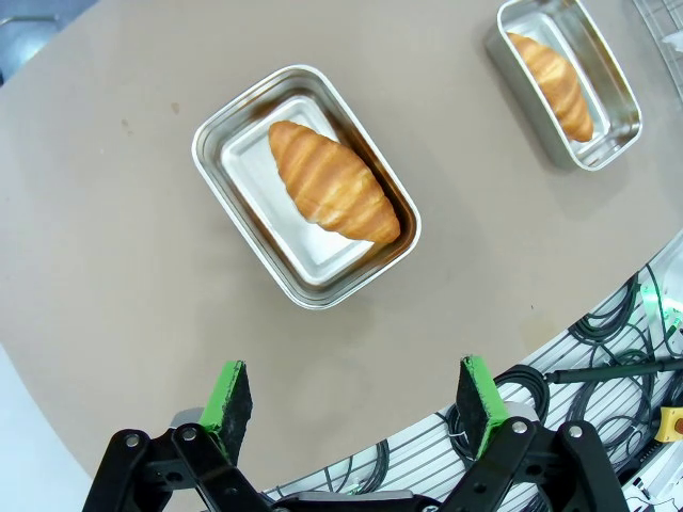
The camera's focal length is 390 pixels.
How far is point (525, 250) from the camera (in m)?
0.38
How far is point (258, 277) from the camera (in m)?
0.36
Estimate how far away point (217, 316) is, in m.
0.37
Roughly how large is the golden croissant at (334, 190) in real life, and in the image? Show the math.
True size ≈ 12.3 cm
Edge pixels: (290, 121), (366, 239)
Apparent size = √((366 − 290)² + (239 − 121)²) = 140 px
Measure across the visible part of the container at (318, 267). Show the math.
True size ≈ 18.9 cm
Edge pixels: (241, 93), (371, 280)
Apparent size = √((371 − 241)² + (280 − 93)²) = 228 px
